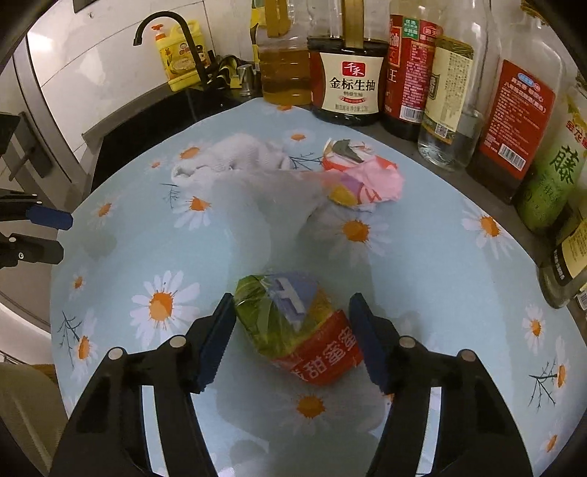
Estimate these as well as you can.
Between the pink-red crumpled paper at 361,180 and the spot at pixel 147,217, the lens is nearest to the pink-red crumpled paper at 361,180.
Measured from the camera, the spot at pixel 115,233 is 7 inches away.
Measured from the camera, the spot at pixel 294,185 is 5 inches away.
